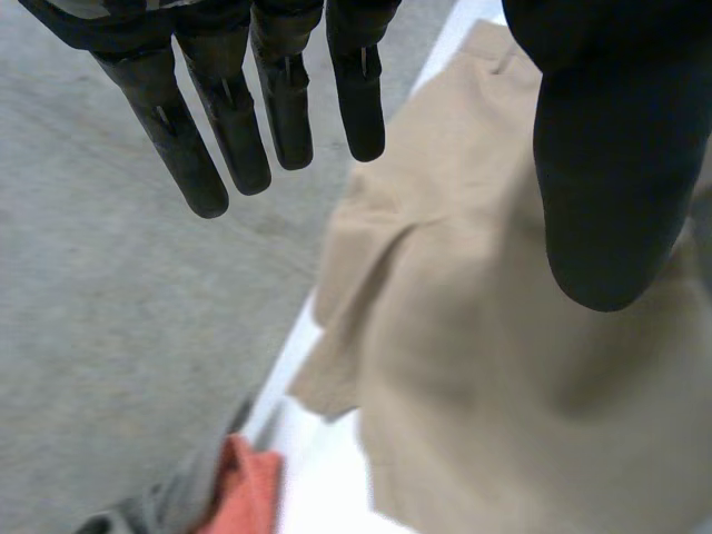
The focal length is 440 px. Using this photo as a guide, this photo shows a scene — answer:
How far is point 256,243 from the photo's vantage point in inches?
26.49

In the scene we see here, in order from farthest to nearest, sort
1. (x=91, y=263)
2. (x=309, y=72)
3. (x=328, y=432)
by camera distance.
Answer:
(x=309, y=72) → (x=91, y=263) → (x=328, y=432)

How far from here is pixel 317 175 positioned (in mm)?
723

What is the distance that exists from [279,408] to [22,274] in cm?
37.0

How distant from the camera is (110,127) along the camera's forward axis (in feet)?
1.99

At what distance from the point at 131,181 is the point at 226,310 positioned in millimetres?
225

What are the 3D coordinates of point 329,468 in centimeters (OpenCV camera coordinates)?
(-2.2, 15.8, 34.8)

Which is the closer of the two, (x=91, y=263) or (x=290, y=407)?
(x=290, y=407)

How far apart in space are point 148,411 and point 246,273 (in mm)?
233

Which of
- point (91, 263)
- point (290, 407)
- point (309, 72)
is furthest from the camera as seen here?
point (309, 72)

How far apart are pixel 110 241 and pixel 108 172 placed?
0.316ft

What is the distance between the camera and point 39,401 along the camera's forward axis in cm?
54.7

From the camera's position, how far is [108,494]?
1.863 ft

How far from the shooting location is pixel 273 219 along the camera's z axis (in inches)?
27.02

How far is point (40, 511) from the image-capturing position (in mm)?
538

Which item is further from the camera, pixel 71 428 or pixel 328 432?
pixel 71 428

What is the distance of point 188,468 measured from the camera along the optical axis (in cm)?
45.3

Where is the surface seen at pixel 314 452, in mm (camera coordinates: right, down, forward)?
(-38, 161, 386)

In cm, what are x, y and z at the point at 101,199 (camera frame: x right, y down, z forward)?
(-34.9, -9.7, 59.3)

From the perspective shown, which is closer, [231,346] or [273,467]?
[273,467]

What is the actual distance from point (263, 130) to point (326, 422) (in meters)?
0.48

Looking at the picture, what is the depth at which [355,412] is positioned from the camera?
35.8 centimetres

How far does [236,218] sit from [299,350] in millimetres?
229
